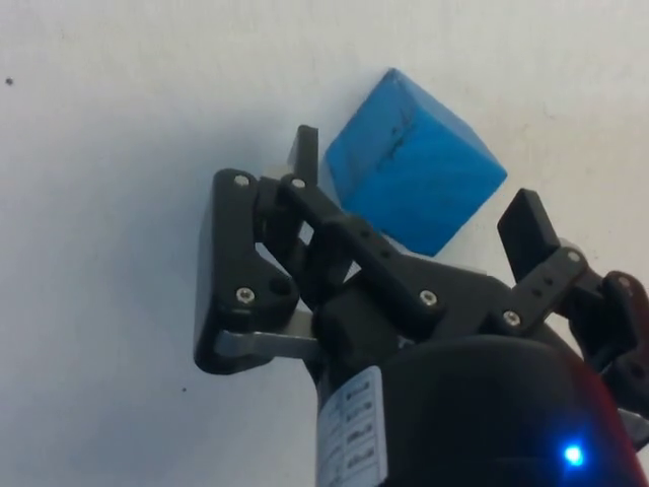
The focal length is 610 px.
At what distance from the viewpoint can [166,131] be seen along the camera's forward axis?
27.5 centimetres

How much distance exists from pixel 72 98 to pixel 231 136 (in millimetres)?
68

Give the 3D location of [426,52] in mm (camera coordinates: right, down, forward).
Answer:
(43, -88, 269)

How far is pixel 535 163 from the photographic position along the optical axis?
0.30m

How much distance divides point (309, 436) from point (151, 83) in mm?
232

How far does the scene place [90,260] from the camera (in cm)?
30.5

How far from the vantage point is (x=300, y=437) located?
0.39 meters

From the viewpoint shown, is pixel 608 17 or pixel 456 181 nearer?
pixel 456 181

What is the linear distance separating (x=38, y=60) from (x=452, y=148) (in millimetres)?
171

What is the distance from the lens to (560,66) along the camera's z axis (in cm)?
27.9

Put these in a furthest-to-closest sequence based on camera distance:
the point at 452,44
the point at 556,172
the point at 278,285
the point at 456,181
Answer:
1. the point at 556,172
2. the point at 452,44
3. the point at 456,181
4. the point at 278,285

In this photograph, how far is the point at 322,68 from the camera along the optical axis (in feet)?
0.88

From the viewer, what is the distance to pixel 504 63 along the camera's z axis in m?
0.28

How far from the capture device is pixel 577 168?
0.31 m

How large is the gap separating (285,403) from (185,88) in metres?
0.19

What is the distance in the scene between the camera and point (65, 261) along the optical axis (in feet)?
1.00

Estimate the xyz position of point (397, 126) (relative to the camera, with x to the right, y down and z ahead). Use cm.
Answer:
(2.7, -5.0, 23.9)

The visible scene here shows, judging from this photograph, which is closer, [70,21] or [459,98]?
[70,21]

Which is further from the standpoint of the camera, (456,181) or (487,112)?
(487,112)

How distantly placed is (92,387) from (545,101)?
27.9cm

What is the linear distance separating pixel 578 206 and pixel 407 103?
0.13 meters

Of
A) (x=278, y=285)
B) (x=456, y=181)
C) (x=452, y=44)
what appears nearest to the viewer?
(x=278, y=285)

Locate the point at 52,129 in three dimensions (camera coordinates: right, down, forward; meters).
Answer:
(-0.119, -0.054, 0.269)
